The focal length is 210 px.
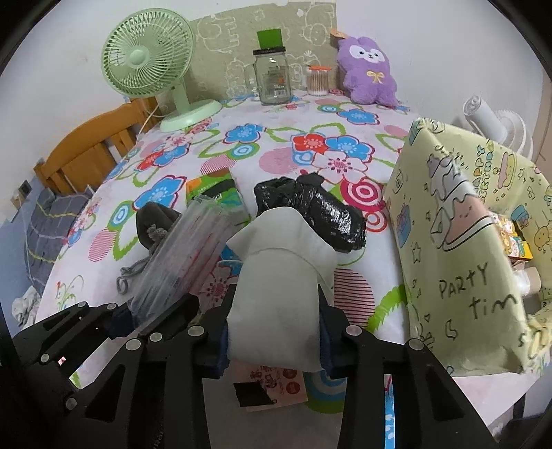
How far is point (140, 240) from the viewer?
156 mm

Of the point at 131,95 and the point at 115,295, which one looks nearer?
the point at 115,295

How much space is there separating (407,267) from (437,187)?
6.5cm

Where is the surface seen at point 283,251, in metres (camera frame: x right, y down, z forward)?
(0.004, 0.007, 0.100)

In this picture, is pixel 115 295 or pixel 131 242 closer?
pixel 115 295

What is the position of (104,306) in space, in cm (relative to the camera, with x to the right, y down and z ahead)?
(-11.0, 4.5, 10.0)

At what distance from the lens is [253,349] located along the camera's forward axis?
0.080m

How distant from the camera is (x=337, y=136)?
0.946 ft

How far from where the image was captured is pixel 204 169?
274mm

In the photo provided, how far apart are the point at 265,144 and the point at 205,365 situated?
29.4 centimetres

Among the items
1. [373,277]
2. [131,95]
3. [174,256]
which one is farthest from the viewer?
[131,95]

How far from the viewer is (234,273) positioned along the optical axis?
17.0 centimetres

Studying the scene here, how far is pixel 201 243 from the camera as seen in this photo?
14.1 centimetres

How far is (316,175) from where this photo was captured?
168 mm

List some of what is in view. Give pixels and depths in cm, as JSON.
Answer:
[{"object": "white soft pouch", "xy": [281, 276], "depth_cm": 9.2}, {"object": "pink flat packet", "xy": [273, 383], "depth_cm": 10.8}, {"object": "crumpled black plastic bag", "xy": [311, 211], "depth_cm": 16.3}]

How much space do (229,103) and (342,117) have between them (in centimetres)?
31.4

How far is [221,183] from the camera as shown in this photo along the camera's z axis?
0.209 m

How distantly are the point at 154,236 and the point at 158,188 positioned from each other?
0.155 meters
